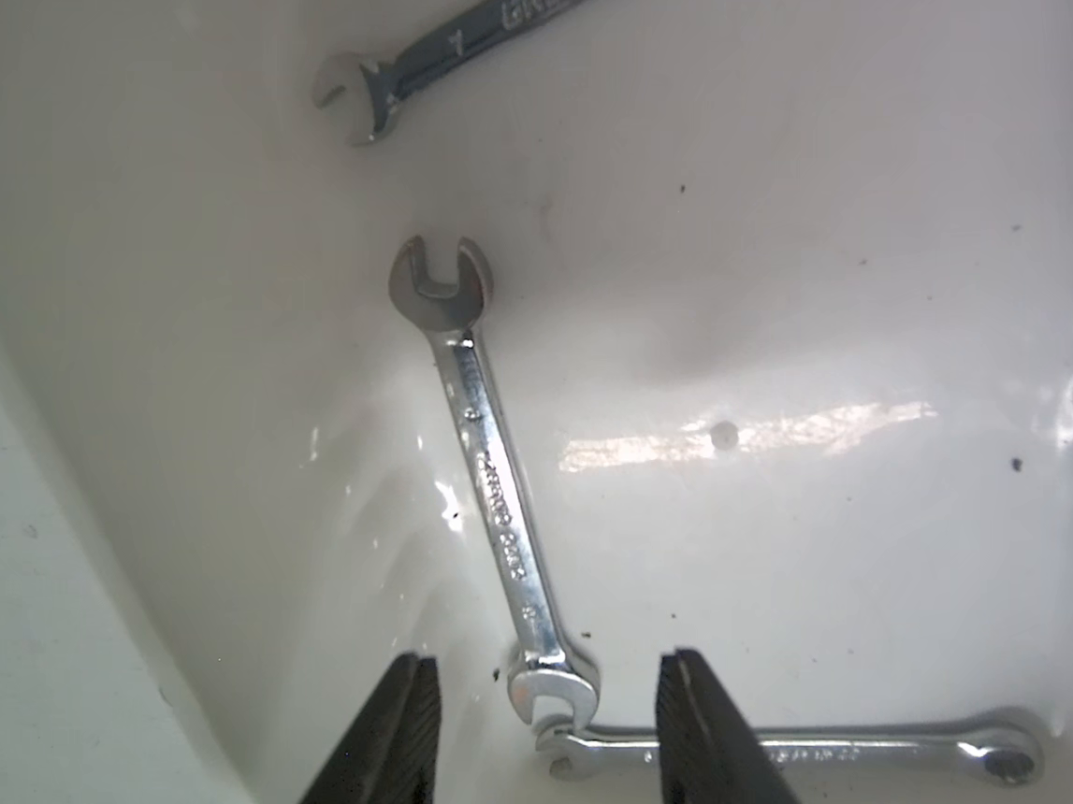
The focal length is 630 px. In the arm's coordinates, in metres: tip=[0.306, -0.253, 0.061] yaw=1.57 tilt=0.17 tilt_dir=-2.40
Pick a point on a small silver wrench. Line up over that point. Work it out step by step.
Small silver wrench: pixel (994, 751)
Where the gripper would land: (580, 482)
Offset right in the picture ≈ 0.100 m
Offset up in the picture ≈ -0.061 m
Picture right, in the arm's axes = (cos(yaw), sin(yaw)) = (cos(1.57), sin(1.57)) = (0.001, 1.000)
Picture up, in the arm's axes = (-sin(yaw), cos(yaw)) = (-1.000, 0.001)
Move = offset right × picture right + offset up × picture up = 0.100 × (0.001, 1.000) + (-0.061) × (-1.000, 0.001) = (0.061, 0.100) m
New position = tip + move = (0.306, -0.253) + (0.061, 0.100) = (0.367, -0.153) m
Length of the move = √(0.061² + 0.100²) = 0.117 m
Lined up to begin with (within 0.02 m)? 0.117 ≥ 0.02, so no
